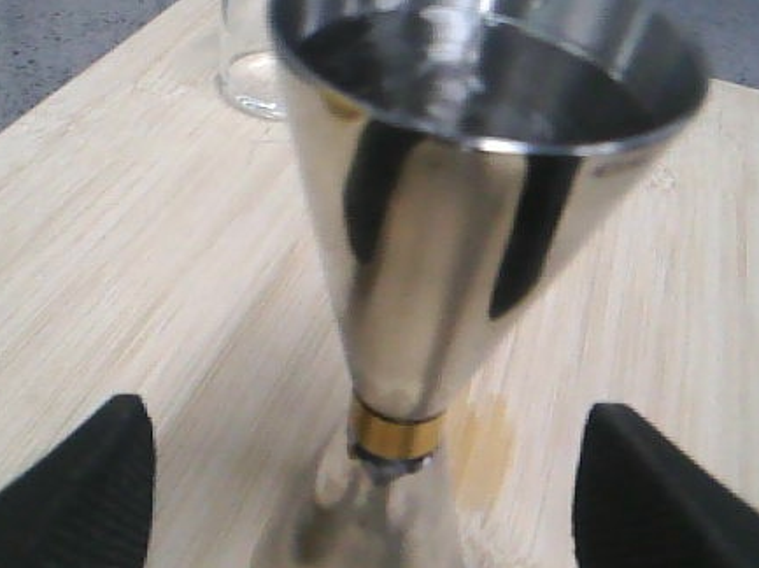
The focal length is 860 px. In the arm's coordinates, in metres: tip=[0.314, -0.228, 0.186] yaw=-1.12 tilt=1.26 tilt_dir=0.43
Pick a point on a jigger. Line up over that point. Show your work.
Jigger: pixel (449, 284)
Spot straight below the gripper: (369, 459)
Offset right in the image ~ 0.006 m
Offset up in the image ~ -0.002 m
Image right, in the arm's axes = (cos(yaw), sin(yaw)) = (cos(-1.12), sin(-1.12)) = (0.436, -0.900)
Image up, in the arm's axes = (-sin(yaw), cos(yaw)) = (0.900, 0.436)
Move = offset right * image right + offset up * image up = 0.006 * (0.436, -0.900) + (-0.002) * (0.900, 0.436) = (0.001, -0.006) m
Goal = tip + move = (0.314, -0.228) + (0.001, -0.006) = (0.315, -0.234) m
Length of the move = sqrt(0.001**2 + (-0.006)**2) = 0.006 m
Lined up to begin with (within 0.02 m)? 0.006 < 0.02, so yes
